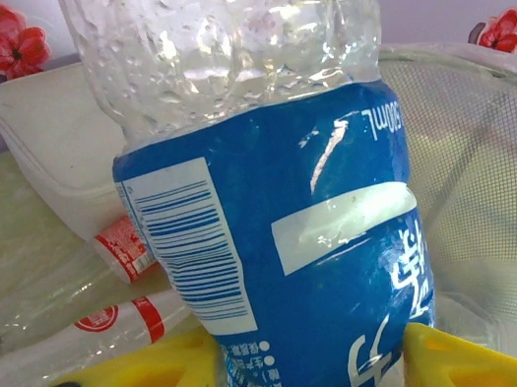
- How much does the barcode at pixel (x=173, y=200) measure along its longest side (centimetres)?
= 3.3
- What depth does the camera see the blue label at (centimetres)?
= 6.7
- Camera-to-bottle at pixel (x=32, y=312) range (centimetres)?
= 35.1
